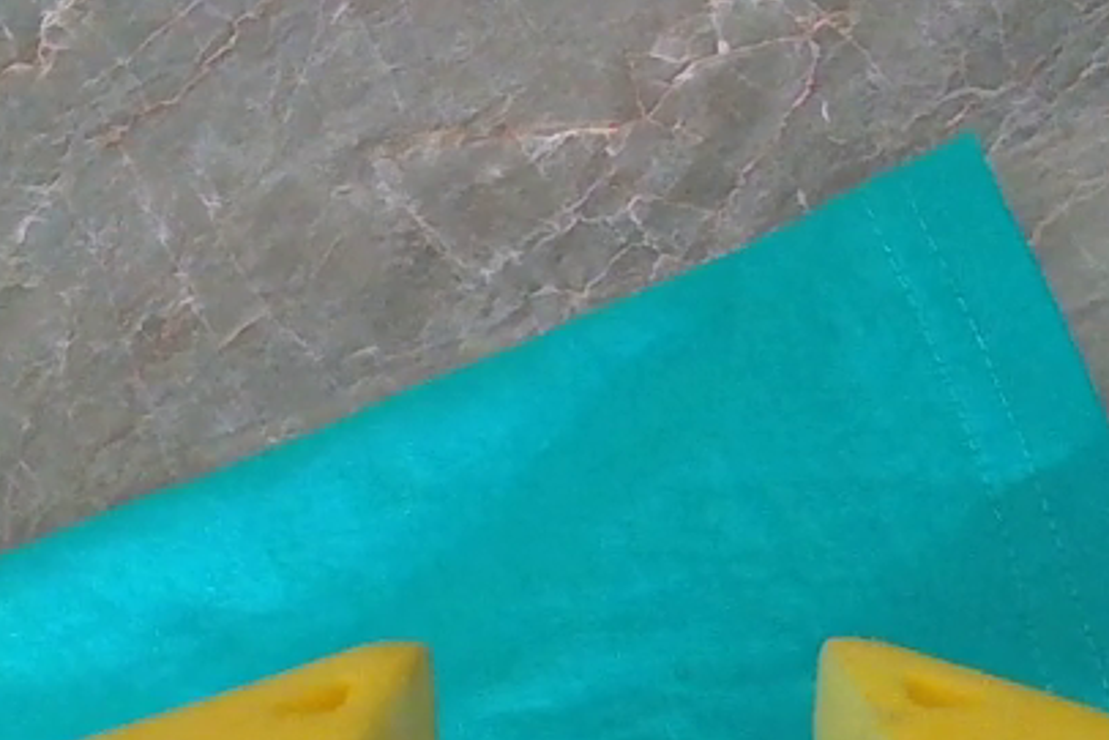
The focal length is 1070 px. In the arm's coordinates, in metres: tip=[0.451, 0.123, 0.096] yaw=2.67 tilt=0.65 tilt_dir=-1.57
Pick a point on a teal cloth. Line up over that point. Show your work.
Teal cloth: at (837, 432)
Going straight down, the gripper lands at: (780, 575)
Offset right in the picture ~ 0.009 m
Offset up in the picture ~ 0.022 m
Picture right, in the arm's axes = (cos(yaw), sin(yaw)) = (cos(2.67), sin(2.67)) = (-0.891, 0.454)
Picture up, in the arm's axes = (-sin(yaw), cos(yaw)) = (-0.454, -0.891)
Move = offset right * picture right + offset up * picture up = 0.009 * (-0.891, 0.454) + 0.022 * (-0.454, -0.891) = (-0.018, -0.016) m
Goal = tip + move = (0.451, 0.123) + (-0.018, -0.016) = (0.433, 0.107) m
Length of the move = sqrt((-0.018)**2 + (-0.016)**2) = 0.024 m
Lined up before the move (within 0.02 m)? 0.024 >= 0.02, so no
